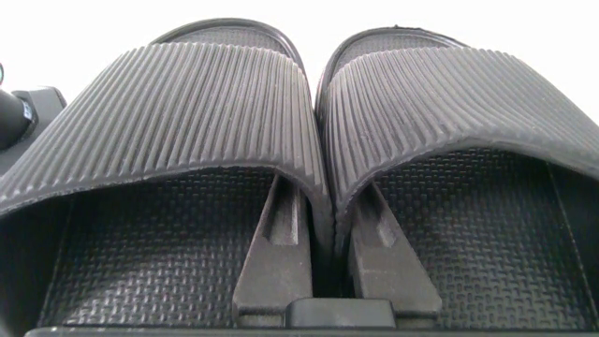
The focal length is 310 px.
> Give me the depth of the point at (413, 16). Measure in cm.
It's about 33.7 cm away.
